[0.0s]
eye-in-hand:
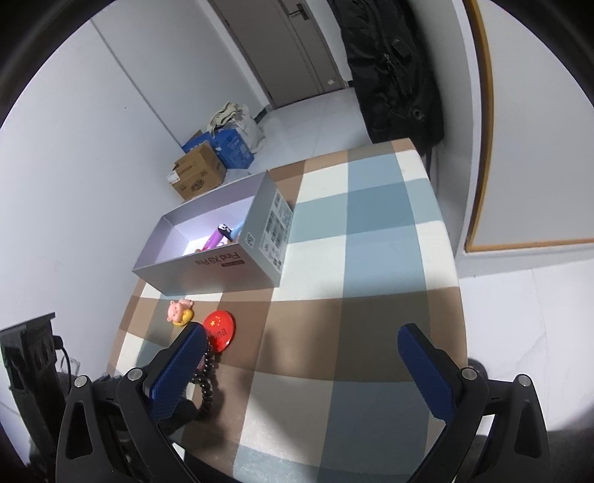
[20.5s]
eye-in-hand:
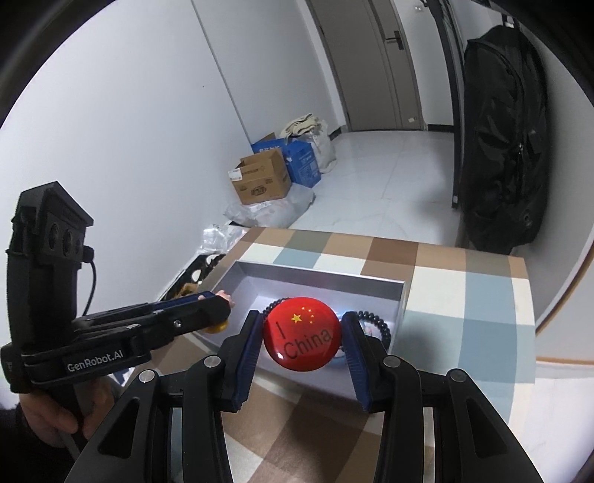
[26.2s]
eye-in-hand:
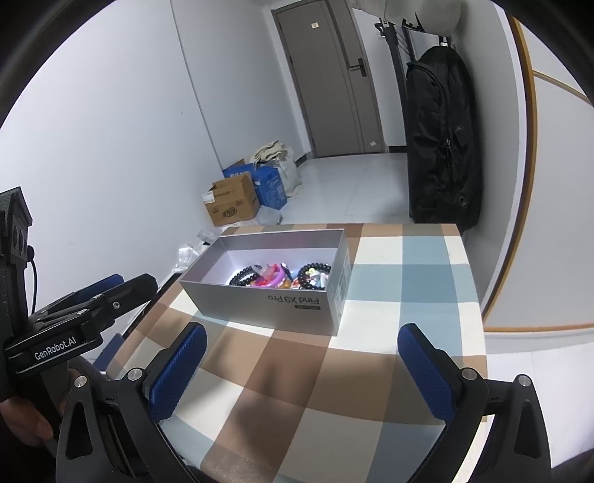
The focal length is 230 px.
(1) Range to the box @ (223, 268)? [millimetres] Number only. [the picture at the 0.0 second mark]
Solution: 184
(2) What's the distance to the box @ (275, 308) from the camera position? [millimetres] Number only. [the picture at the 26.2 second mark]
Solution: 209
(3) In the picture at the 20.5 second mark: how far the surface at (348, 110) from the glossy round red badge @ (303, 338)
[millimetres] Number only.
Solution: 2555
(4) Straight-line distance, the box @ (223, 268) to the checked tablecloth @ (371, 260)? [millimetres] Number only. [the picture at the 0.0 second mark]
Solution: 122
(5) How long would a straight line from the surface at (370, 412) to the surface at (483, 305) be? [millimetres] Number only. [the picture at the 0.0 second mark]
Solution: 557
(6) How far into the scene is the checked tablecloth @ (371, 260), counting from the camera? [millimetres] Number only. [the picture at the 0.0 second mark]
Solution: 177
